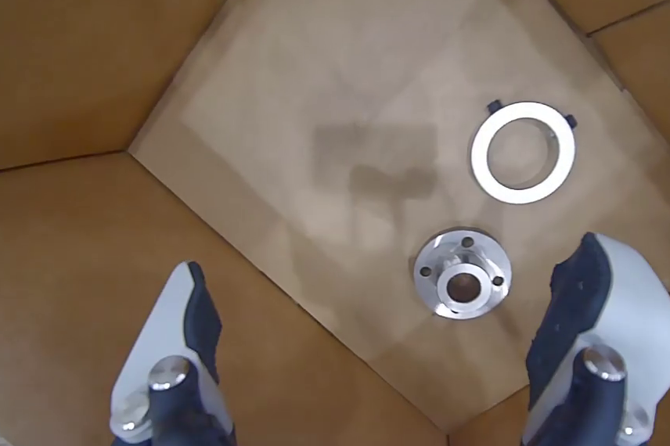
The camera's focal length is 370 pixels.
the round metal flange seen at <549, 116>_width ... 5.2 centimetres
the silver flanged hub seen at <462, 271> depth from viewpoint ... 20.6 centimetres
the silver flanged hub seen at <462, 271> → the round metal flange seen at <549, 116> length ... 9.1 centimetres
